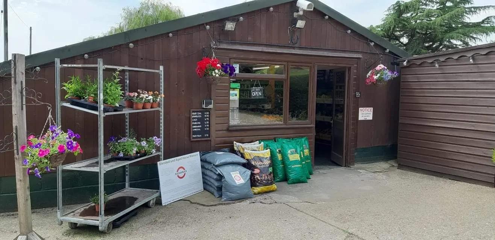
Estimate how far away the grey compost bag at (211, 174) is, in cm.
513.3
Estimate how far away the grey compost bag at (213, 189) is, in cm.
508.2
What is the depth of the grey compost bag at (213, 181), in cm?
509.0
